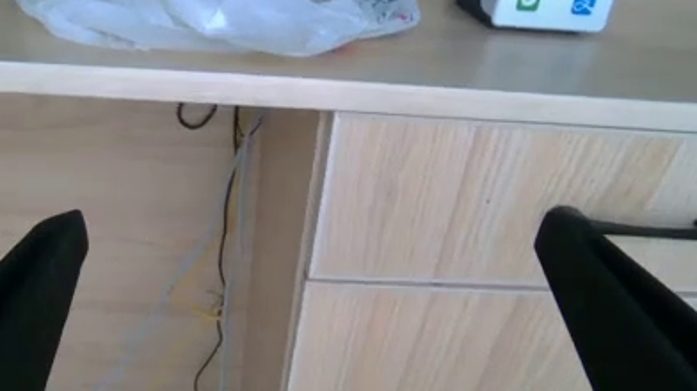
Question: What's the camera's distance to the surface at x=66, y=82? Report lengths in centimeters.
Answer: It's 32.3 cm away.

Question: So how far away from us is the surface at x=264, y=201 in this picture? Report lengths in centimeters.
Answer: Estimated at 72.1 cm.

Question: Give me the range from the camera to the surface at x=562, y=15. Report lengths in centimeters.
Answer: Somewhere near 50.2 cm.

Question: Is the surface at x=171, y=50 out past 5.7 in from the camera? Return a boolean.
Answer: True

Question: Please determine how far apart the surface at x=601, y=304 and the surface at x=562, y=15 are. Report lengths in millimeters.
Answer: They're about 440 mm apart.

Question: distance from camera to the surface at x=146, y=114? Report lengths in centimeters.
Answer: 84.2 cm.

